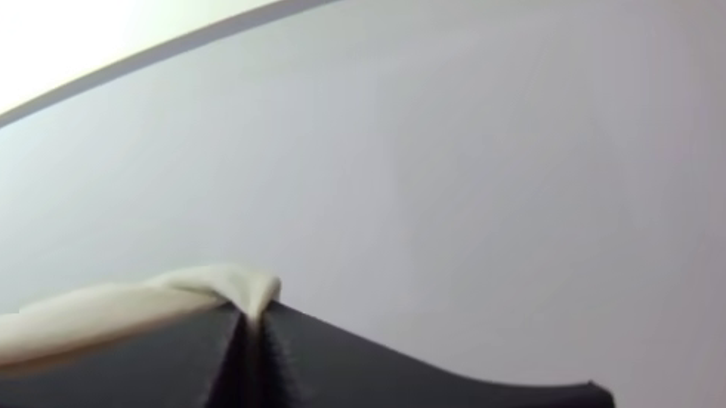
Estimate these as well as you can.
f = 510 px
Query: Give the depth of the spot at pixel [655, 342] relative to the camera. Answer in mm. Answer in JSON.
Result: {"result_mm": 621}
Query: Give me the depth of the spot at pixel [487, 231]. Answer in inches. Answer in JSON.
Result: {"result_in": 28.3}
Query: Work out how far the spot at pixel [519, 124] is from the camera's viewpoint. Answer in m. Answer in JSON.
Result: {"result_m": 0.743}
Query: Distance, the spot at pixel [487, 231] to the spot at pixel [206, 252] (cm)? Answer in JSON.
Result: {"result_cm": 44.1}
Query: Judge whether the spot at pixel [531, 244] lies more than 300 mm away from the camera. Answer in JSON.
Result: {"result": true}
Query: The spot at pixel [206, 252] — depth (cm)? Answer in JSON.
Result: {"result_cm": 79.5}
